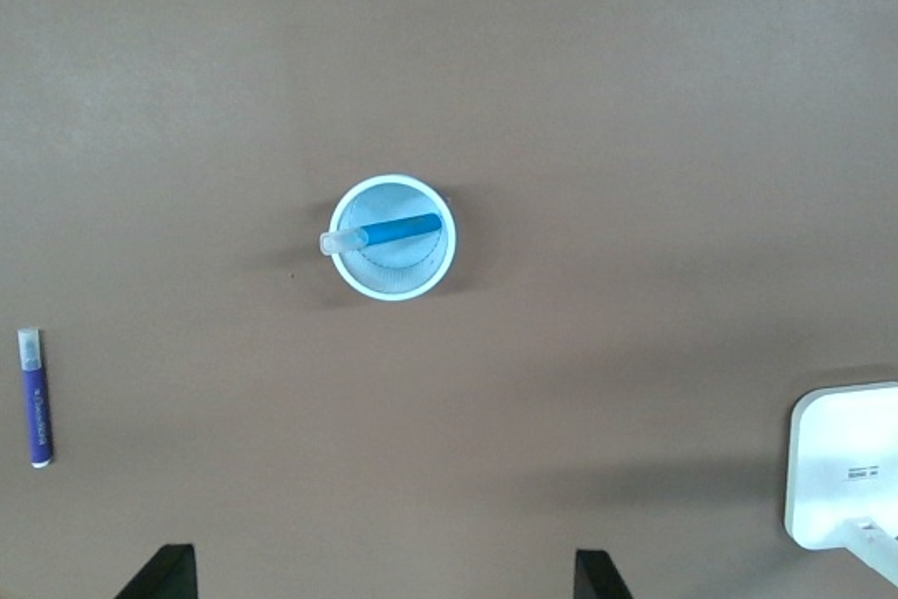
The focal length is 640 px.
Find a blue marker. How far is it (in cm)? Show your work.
Position in the image: (37, 404)
Edges: (29, 330), (43, 467)
Apparent span = √((43 − 29)² + (467 − 330)²) = 138 px
Physical span ≈ 13.1 cm
Depth = focal length × physical span / apparent span = 640 × 13.1 / 138 = 60.8 cm
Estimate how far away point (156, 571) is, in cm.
13.4
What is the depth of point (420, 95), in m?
0.522
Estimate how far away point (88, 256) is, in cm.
55.1
